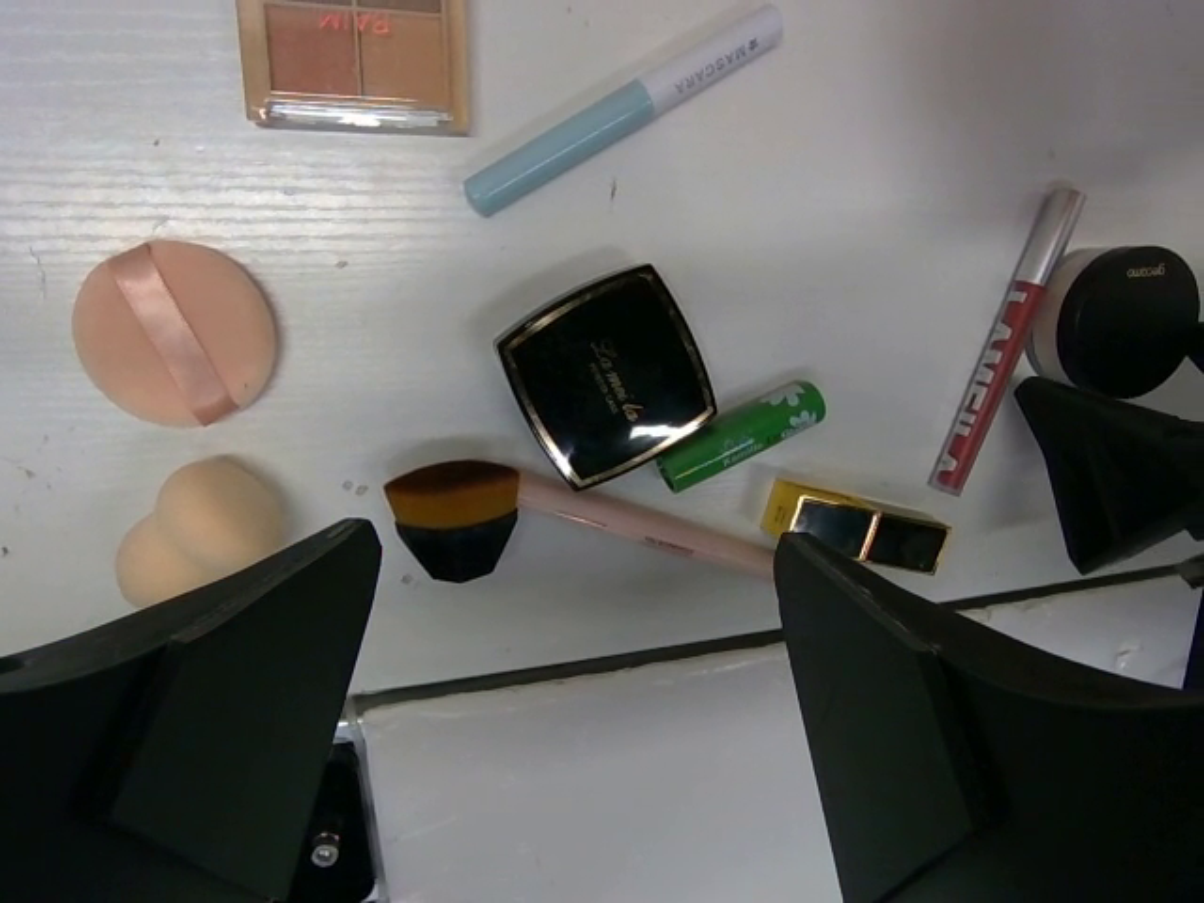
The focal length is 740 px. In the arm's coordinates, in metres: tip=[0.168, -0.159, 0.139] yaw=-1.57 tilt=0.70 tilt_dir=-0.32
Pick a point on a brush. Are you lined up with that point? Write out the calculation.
Brush: at (458, 506)
Where the gripper would land, going straight down: (496, 427)
Offset right in the picture ≈ -0.017 m
Offset up in the picture ≈ -0.023 m
Picture right, in the arm's axes = (cos(yaw), sin(yaw)) = (cos(-1.57), sin(-1.57)) = (0.001, -1.000)
Picture up, in the arm's axes = (-sin(yaw), cos(yaw)) = (1.000, 0.001)
Move = offset right · picture right + offset up · picture up = -0.017 · (0.001, -1.000) + (-0.023) · (1.000, 0.001) = (-0.023, 0.017) m
Goal = tip + move = (0.168, -0.159) + (-0.023, 0.017) = (0.145, -0.142) m
Distance to move = √((-0.023)² + 0.017²) = 0.029 m
Lined up (within 0.02 m)? 0.029 ≥ 0.02, so no
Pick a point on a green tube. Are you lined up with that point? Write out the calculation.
Green tube: at (792, 409)
Where the gripper would land, going straight down: (496, 427)
Offset right in the picture ≈ 0.110 m
Offset up in the picture ≈ 0.006 m
Picture right, in the arm's axes = (cos(yaw), sin(yaw)) = (cos(-1.57), sin(-1.57)) = (0.001, -1.000)
Picture up, in the arm's axes = (-sin(yaw), cos(yaw)) = (1.000, 0.001)
Move = offset right · picture right + offset up · picture up = 0.110 · (0.001, -1.000) + 0.006 · (1.000, 0.001) = (0.006, -0.110) m
Goal = tip + move = (0.168, -0.159) + (0.006, -0.110) = (0.174, -0.269) m
Distance to move = √(0.006² + (-0.110)²) = 0.110 m
Lined up (within 0.02 m)? 0.110 ≥ 0.02, so no
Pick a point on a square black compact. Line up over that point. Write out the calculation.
Square black compact: at (604, 367)
Where the gripper would land, going straight down: (496, 427)
Offset right in the picture ≈ 0.036 m
Offset up in the picture ≈ 0.023 m
Picture right, in the arm's axes = (cos(yaw), sin(yaw)) = (cos(-1.57), sin(-1.57)) = (0.001, -1.000)
Picture up, in the arm's axes = (-sin(yaw), cos(yaw)) = (1.000, 0.001)
Move = offset right · picture right + offset up · picture up = 0.036 · (0.001, -1.000) + 0.023 · (1.000, 0.001) = (0.023, -0.036) m
Goal = tip + move = (0.168, -0.159) + (0.023, -0.036) = (0.191, -0.195) m
Distance to move = √(0.023² + (-0.036)²) = 0.043 m
Already lined up (within 0.02 m)? 0.043 ≥ 0.02, so no
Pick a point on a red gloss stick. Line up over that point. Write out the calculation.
Red gloss stick: at (1063, 205)
Where the gripper would land, going straight down: (496, 427)
Offset right in the picture ≈ 0.231 m
Offset up in the picture ≈ 0.086 m
Picture right, in the arm's axes = (cos(yaw), sin(yaw)) = (cos(-1.57), sin(-1.57)) = (0.001, -1.000)
Picture up, in the arm's axes = (-sin(yaw), cos(yaw)) = (1.000, 0.001)
Move = offset right · picture right + offset up · picture up = 0.231 · (0.001, -1.000) + 0.086 · (1.000, 0.001) = (0.086, -0.231) m
Goal = tip + move = (0.168, -0.159) + (0.086, -0.231) = (0.254, -0.390) m
Distance to move = √(0.086² + (-0.231)²) = 0.246 m
Already lined up (within 0.02 m)? 0.246 ≥ 0.02, so no
